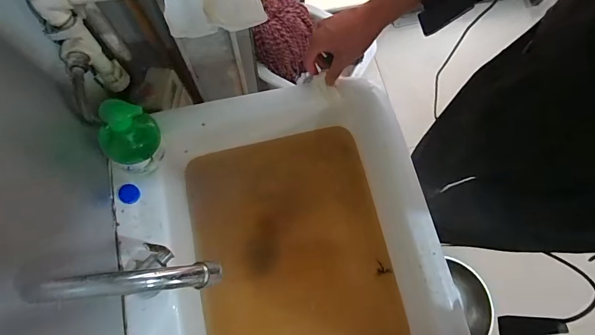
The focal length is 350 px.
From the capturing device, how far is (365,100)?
61.7cm

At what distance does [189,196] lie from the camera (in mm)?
682

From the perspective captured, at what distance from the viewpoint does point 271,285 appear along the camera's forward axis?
0.66 meters

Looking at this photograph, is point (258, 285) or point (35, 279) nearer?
point (35, 279)

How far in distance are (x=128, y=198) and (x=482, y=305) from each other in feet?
3.49

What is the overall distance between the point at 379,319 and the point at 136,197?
1.537ft

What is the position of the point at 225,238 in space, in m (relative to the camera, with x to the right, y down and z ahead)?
(-0.140, 0.139, 0.678)

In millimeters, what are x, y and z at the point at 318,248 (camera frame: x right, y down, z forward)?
(42, 162, 691)

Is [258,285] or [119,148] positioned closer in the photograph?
[119,148]

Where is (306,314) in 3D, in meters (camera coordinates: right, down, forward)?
(0.016, 0.270, 0.638)

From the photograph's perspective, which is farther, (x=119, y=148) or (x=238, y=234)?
(x=238, y=234)

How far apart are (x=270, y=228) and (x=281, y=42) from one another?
65.6cm

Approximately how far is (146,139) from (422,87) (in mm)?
1109

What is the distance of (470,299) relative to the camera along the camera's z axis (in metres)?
1.10

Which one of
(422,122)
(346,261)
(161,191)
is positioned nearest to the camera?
(161,191)

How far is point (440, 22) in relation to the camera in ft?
1.56

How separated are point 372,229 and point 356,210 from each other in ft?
0.16

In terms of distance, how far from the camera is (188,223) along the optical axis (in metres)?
0.67

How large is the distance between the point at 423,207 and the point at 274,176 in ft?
1.00

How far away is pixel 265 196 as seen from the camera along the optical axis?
0.72m

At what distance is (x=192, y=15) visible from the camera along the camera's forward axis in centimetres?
45.6

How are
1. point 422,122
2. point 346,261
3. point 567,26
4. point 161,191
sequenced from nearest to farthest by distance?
point 567,26 → point 161,191 → point 346,261 → point 422,122

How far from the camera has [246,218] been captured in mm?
700
